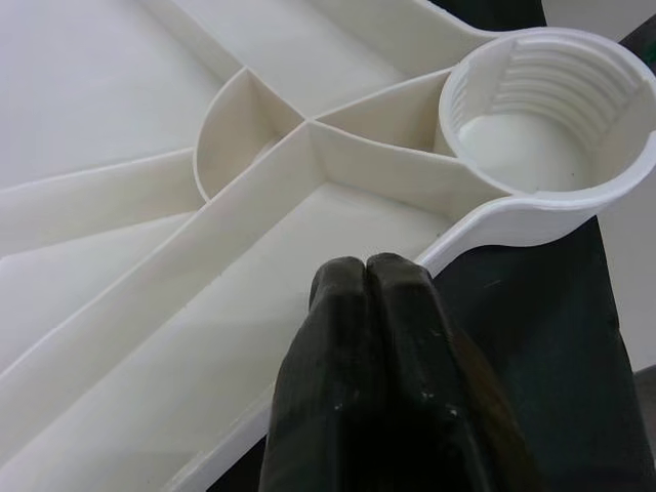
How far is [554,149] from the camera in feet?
0.442

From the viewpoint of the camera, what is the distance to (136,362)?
0.124 m

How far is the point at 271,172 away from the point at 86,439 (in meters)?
0.094

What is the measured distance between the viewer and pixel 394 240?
0.405 ft

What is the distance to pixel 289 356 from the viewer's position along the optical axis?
0.081 meters

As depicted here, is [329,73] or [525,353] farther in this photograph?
[329,73]

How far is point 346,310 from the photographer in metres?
0.065

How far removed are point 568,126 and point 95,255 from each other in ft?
0.523

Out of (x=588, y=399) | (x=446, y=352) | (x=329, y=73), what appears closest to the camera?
(x=446, y=352)

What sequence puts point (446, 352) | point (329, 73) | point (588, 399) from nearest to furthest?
1. point (446, 352)
2. point (588, 399)
3. point (329, 73)

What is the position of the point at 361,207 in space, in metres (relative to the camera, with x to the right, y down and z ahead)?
(0.010, -0.012, 0.134)

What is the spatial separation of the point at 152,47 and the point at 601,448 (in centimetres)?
21.4

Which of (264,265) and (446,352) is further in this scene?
(264,265)

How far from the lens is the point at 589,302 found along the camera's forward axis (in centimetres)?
11.4

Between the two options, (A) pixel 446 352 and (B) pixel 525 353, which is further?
(B) pixel 525 353

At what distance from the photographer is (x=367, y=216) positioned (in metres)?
0.131

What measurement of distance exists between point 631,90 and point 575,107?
0.017 meters

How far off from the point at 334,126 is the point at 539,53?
0.212ft

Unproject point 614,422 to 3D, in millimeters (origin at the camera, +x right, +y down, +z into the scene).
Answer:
(71, 44, 104)

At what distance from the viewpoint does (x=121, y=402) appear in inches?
4.68

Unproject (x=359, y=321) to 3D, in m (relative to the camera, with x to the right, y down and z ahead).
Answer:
(0.004, 0.012, 0.064)

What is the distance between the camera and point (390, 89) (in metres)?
0.140

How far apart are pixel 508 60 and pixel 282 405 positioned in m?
0.117
